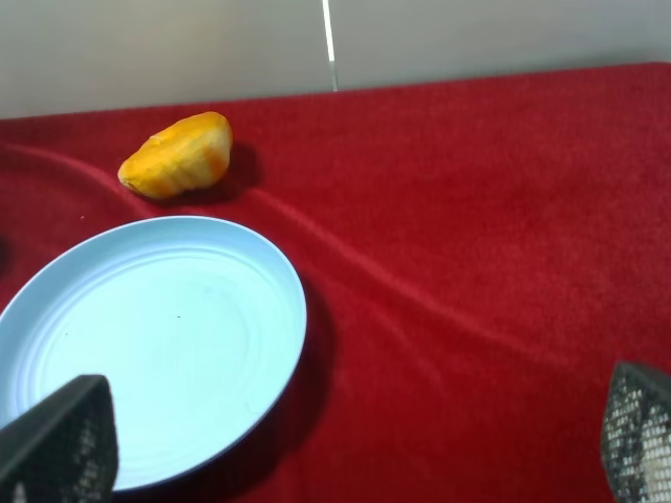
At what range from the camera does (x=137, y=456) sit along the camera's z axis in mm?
397

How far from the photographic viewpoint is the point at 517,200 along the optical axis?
53.7 centimetres

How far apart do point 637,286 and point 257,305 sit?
277 millimetres

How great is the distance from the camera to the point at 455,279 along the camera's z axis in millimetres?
483

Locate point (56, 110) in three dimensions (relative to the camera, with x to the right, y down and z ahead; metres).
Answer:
(-0.313, -0.158, 0.716)

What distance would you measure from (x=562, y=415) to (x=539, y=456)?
0.033 metres

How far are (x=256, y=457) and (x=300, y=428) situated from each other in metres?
0.032

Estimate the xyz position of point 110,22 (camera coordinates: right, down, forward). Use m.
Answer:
(-0.230, -0.233, 0.652)

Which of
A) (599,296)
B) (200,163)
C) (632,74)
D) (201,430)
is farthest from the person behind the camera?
(632,74)

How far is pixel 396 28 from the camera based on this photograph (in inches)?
26.21

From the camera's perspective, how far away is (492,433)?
39.6 cm

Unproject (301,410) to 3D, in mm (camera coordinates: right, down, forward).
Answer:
(-24, 103, 416)

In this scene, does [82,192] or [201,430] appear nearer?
[201,430]

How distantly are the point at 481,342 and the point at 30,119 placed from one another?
1.749 ft

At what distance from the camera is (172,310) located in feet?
1.572

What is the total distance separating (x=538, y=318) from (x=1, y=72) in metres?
0.599

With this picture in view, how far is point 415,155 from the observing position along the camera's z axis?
1.934 feet

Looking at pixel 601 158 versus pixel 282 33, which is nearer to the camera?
pixel 601 158

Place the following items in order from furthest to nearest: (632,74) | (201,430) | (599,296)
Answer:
(632,74)
(599,296)
(201,430)

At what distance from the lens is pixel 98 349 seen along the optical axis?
0.459 m

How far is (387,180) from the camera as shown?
56.8 centimetres

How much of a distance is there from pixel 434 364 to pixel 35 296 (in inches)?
11.61

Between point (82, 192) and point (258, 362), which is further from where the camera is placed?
point (82, 192)
